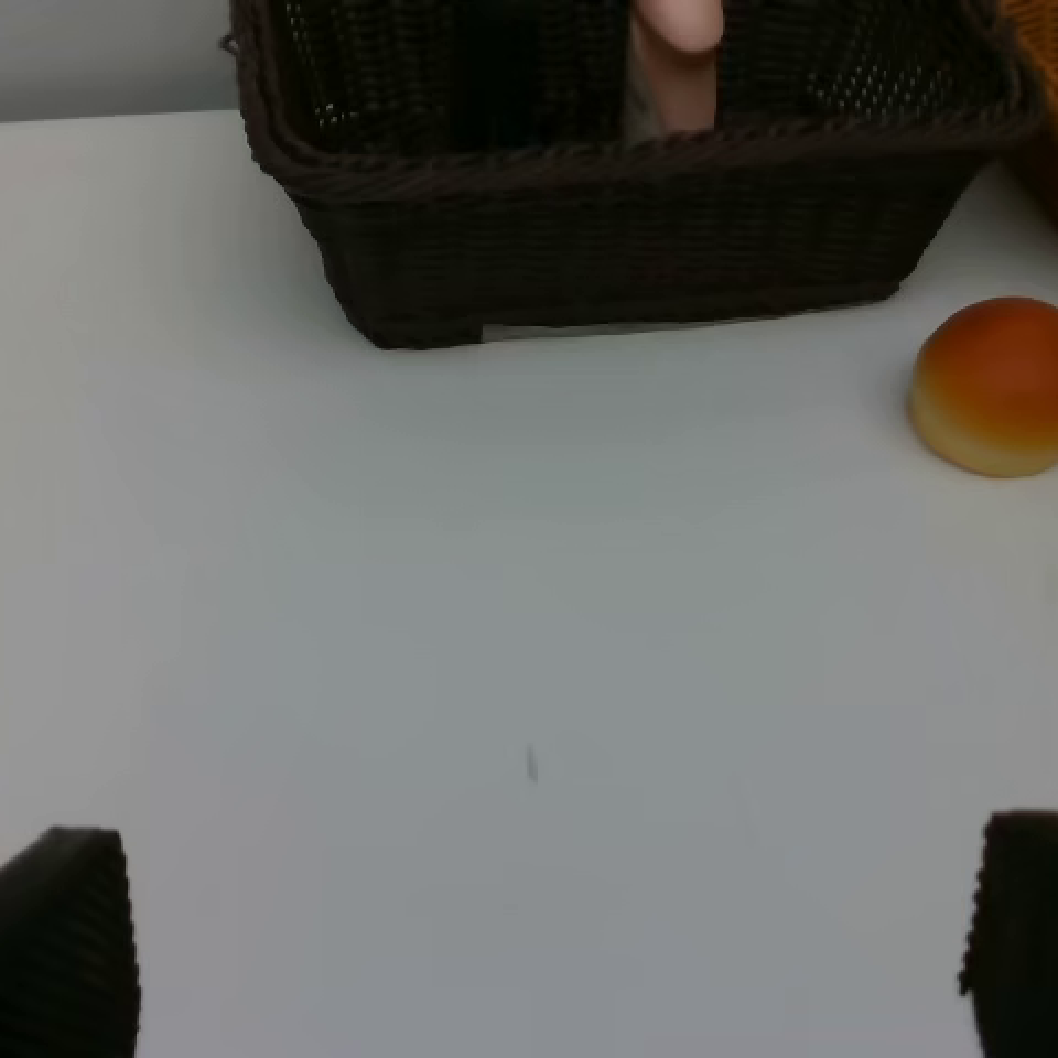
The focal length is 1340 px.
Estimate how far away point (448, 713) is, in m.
0.438
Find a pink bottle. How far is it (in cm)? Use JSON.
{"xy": [691, 38], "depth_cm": 52.2}
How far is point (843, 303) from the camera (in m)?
0.568
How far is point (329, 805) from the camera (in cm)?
41.5
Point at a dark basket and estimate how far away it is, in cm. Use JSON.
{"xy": [563, 225], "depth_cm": 49.7}
